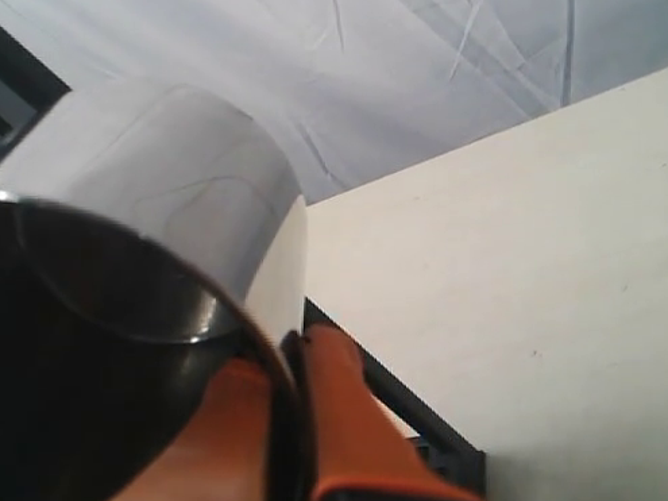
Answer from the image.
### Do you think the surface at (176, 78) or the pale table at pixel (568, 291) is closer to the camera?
The pale table at pixel (568, 291) is closest.

